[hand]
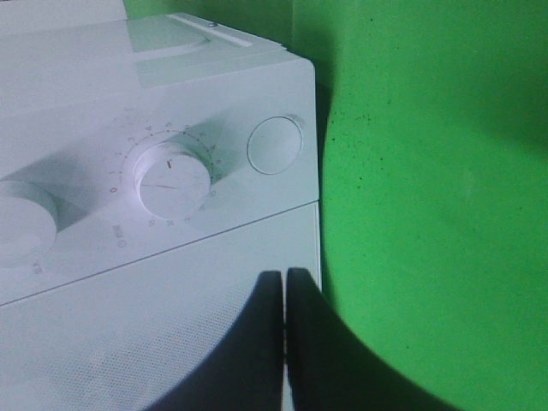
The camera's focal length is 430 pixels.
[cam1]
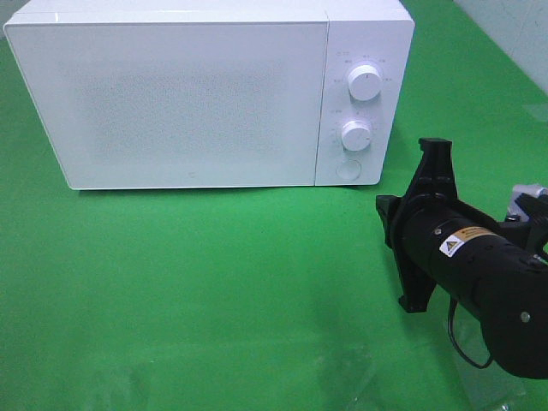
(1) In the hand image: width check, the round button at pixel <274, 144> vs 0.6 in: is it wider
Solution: yes
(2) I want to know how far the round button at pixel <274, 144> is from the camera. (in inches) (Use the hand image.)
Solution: about 9.6 in
